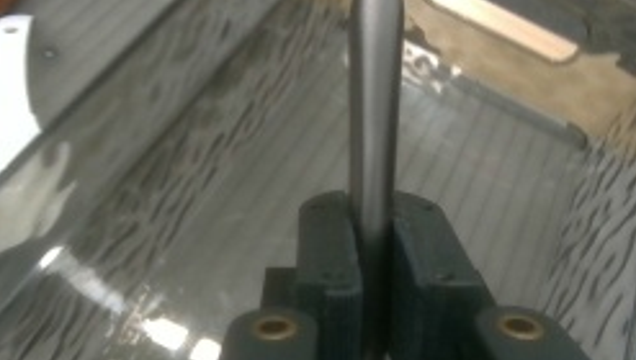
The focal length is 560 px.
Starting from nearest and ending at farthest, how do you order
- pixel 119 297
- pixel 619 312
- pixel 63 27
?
pixel 619 312
pixel 119 297
pixel 63 27

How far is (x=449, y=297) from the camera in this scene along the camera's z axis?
0.073m

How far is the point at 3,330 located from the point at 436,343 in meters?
0.109

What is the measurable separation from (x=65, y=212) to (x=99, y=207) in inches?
2.11

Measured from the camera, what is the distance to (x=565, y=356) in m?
0.063

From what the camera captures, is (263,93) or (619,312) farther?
(263,93)

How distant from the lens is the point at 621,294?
0.176 metres

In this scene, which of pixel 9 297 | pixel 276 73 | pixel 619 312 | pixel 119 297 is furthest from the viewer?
pixel 276 73

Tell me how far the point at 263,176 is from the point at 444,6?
13.0 centimetres

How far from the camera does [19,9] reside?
0.280 m

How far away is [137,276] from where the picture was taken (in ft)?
0.673

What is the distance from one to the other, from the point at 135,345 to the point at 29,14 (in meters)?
0.179

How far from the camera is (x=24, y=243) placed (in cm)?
17.8

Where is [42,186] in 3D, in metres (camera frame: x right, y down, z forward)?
(-0.085, 0.002, 0.172)

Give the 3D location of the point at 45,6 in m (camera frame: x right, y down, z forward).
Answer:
(-0.138, -0.088, 0.285)

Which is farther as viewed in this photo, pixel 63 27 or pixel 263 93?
pixel 63 27

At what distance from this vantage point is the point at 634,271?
0.578 ft

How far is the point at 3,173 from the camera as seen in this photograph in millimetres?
153

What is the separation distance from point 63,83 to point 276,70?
0.104m

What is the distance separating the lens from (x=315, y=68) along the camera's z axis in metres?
0.291

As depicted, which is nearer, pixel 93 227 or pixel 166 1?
pixel 93 227

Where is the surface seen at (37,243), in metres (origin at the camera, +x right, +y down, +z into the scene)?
(-0.094, 0.021, 0.186)

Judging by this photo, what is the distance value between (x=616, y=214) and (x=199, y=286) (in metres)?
0.165
